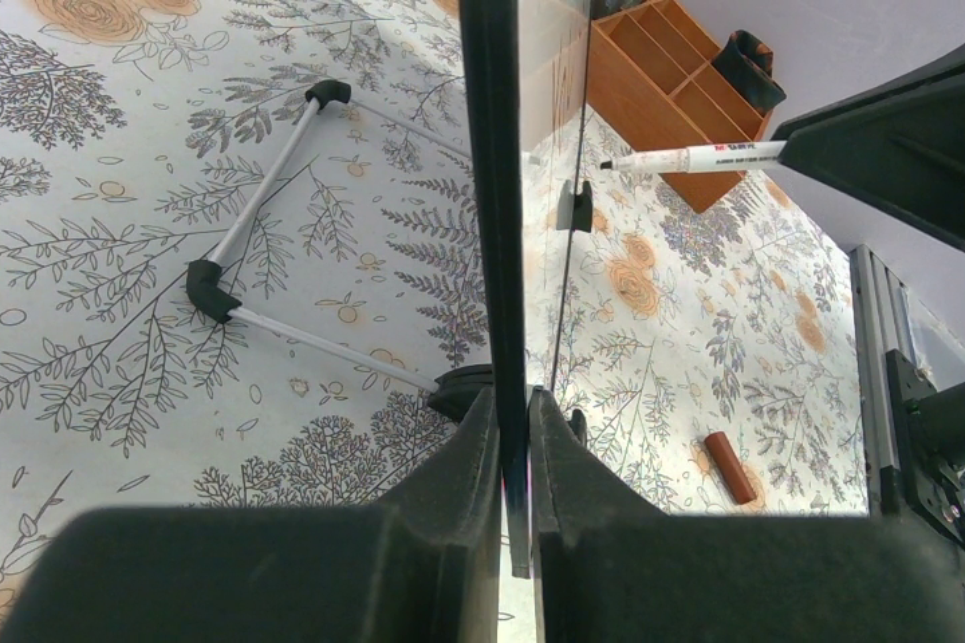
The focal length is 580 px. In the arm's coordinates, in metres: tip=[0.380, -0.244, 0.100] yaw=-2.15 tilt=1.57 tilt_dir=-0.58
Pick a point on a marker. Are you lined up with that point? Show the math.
Marker: pixel (731, 157)
Going straight down, the gripper lands at: (385, 517)
Offset right in the image ≈ 0.067 m
Offset up in the image ≈ 0.107 m
Image right, in the arm's axes = (cos(yaw), sin(yaw)) = (cos(-2.15), sin(-2.15)) = (-0.547, -0.837)
Image up, in the arm's axes = (-sin(yaw), cos(yaw)) = (0.837, -0.547)
Move = offset right · image right + offset up · image up = 0.067 · (-0.547, -0.837) + 0.107 · (0.837, -0.547) = (0.053, -0.115) m
Target = tip + move = (0.380, -0.244) + (0.053, -0.115) = (0.433, -0.359) m
Length of the move = √(0.053² + (-0.115)²) = 0.127 m
Lined up (within 0.02 m)? 0.127 ≥ 0.02, so no
